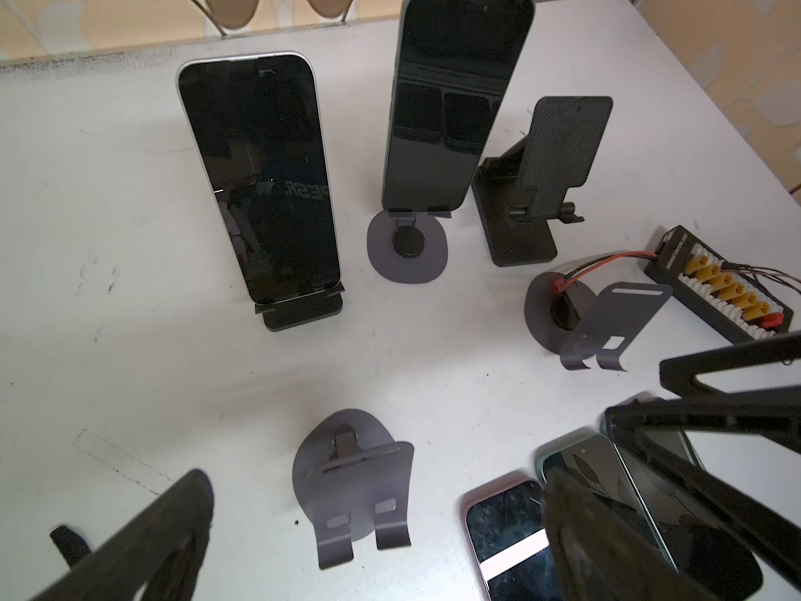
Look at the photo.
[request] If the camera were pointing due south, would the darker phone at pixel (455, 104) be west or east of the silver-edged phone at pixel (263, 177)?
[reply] west
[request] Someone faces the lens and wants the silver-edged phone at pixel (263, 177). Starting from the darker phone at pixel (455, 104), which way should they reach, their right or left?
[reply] right
